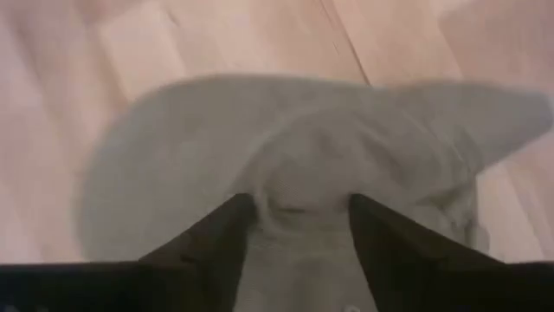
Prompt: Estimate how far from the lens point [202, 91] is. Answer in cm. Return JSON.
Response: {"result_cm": 16.8}

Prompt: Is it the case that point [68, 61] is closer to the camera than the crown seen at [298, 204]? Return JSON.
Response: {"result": false}

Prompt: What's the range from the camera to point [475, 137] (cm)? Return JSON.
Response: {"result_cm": 15.1}

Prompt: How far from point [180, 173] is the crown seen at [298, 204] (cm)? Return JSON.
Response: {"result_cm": 7.4}

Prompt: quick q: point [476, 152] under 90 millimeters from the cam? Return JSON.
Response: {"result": false}

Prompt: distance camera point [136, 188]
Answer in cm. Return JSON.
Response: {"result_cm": 17.2}

